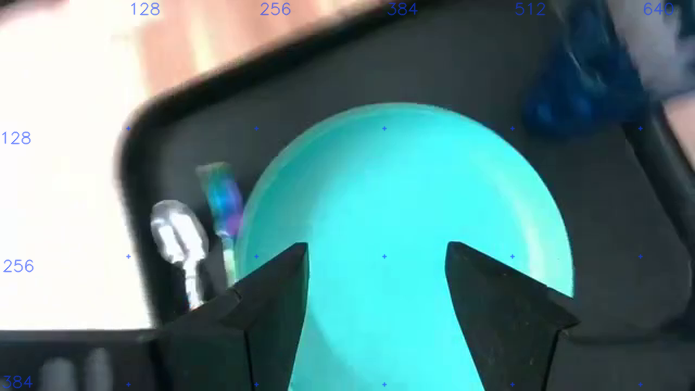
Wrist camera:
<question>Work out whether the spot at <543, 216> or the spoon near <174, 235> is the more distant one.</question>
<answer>The spoon near <174, 235>.</answer>
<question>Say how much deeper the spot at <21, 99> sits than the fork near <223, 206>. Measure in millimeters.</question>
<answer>About 52 millimetres.</answer>
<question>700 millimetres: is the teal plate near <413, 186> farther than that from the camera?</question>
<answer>No.</answer>
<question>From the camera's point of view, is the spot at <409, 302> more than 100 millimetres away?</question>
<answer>Yes.</answer>
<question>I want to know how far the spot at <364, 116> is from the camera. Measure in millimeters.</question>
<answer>About 274 millimetres.</answer>
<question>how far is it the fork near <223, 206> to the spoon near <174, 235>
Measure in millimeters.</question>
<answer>About 52 millimetres.</answer>
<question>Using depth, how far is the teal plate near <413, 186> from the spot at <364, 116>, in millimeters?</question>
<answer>About 69 millimetres.</answer>
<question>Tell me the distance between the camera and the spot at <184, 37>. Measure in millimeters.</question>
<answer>About 348 millimetres.</answer>
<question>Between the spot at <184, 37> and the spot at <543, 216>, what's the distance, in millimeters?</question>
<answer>About 365 millimetres.</answer>
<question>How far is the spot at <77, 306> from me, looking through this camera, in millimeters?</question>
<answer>About 340 millimetres.</answer>
